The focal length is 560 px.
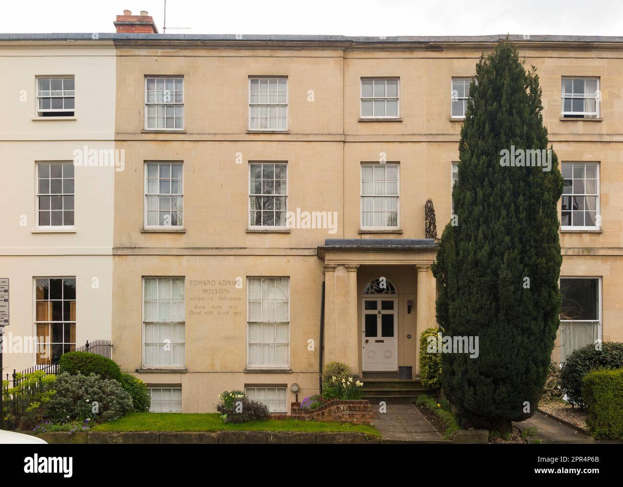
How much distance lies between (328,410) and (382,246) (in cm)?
501

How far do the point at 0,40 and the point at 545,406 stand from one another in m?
19.4

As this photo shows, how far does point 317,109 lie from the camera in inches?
690

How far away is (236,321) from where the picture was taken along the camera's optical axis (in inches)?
672

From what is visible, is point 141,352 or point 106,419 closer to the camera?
point 106,419

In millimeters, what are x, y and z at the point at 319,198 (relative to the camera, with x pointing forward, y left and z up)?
(17375, -261, 1401)

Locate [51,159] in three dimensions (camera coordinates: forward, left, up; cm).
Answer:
(1731, 807, 260)

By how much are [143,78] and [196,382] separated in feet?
31.4

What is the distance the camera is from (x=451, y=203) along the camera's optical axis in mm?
17562

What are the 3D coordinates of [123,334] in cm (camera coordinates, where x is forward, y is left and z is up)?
(1698, 570, -278)

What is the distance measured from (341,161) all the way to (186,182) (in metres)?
4.87

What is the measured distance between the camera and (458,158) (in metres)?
17.8

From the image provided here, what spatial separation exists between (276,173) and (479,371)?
896cm

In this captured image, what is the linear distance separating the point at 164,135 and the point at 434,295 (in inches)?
378

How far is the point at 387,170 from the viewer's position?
17.8 metres

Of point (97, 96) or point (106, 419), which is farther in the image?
point (97, 96)

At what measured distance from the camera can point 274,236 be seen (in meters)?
17.3

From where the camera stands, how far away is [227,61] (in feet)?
57.6

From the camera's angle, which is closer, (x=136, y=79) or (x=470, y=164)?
(x=470, y=164)

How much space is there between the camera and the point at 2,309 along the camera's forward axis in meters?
11.3

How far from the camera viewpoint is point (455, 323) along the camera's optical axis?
1202 centimetres
